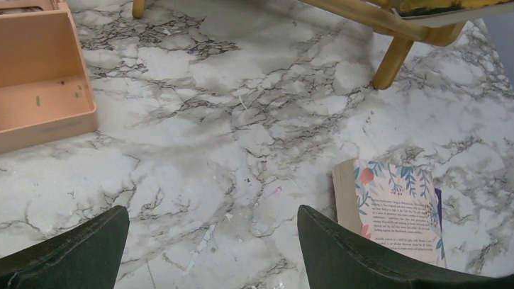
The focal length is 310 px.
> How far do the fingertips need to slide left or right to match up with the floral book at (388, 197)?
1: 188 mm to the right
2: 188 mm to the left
1
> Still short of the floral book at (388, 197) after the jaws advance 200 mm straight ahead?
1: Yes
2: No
2
